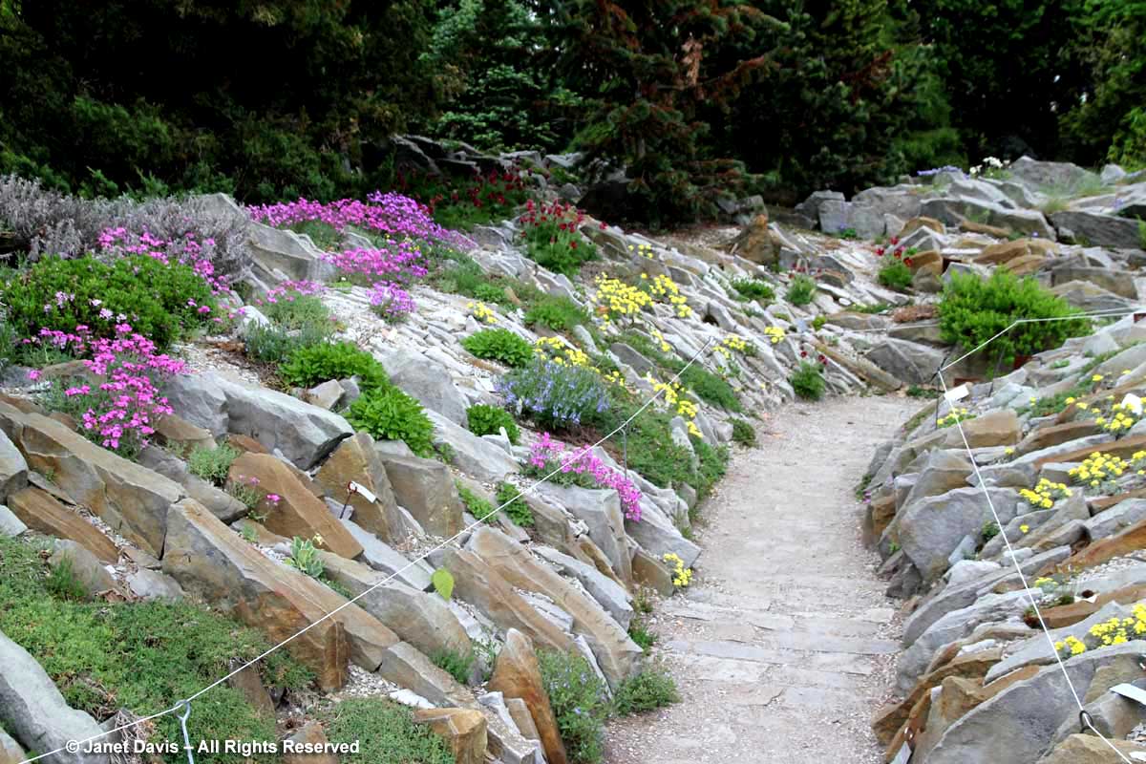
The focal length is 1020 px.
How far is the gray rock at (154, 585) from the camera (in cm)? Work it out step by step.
Opposite edges: (126, 581), (181, 588)
Real size ≈ 27.6 cm
Size in pixels = √((181 − 126)² + (588 − 581)²) = 55 px
Distance = focal length × real size ÷ size in pixels = 1020 × 27.6 ÷ 55 = 511.9 cm
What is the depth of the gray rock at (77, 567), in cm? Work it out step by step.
Opposite edges: (52, 544), (114, 588)
Real size ≈ 36.0 cm
Size in pixels = √((114 − 52)² + (588 − 544)²) = 76 px
Distance = focal length × real size ÷ size in pixels = 1020 × 36.0 ÷ 76 = 483.2 cm
